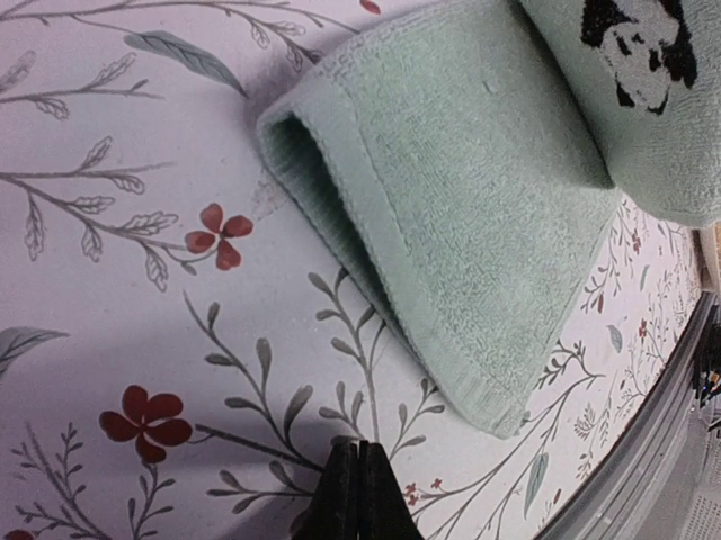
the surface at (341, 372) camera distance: 9.7 cm
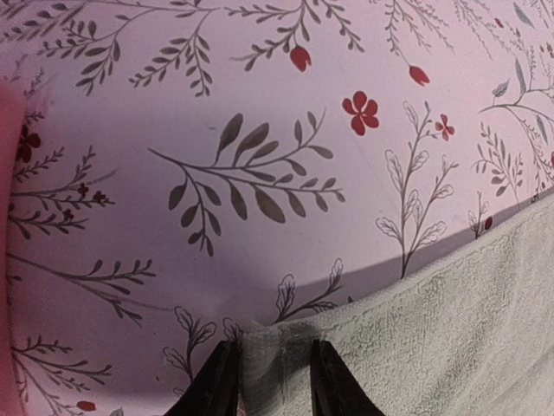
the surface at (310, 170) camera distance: 10.2 cm
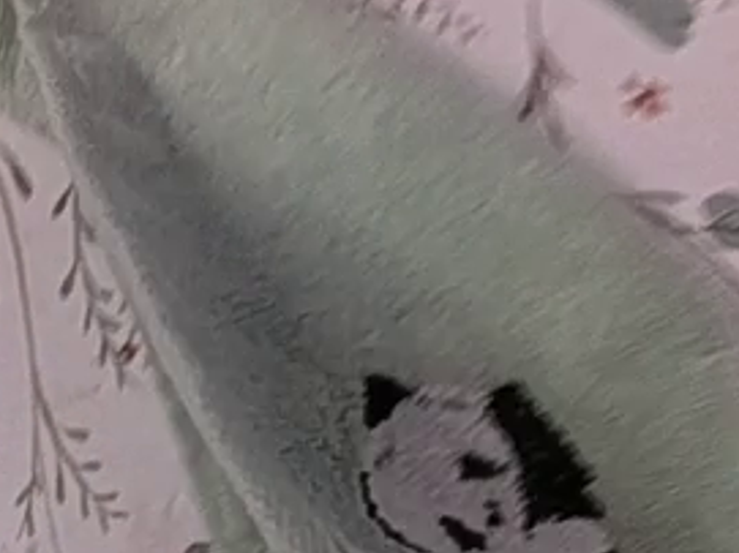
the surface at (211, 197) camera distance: 18.3 cm
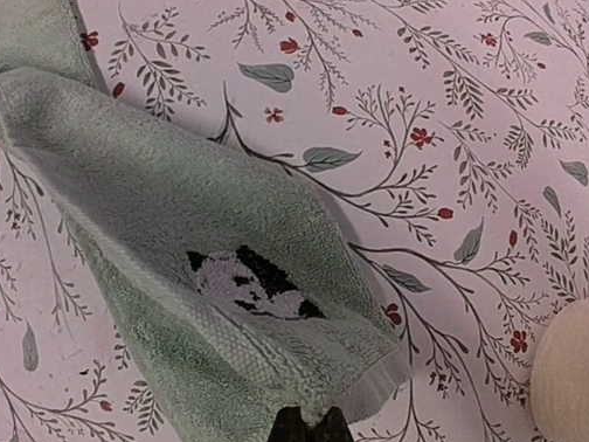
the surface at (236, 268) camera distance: 19.1 cm
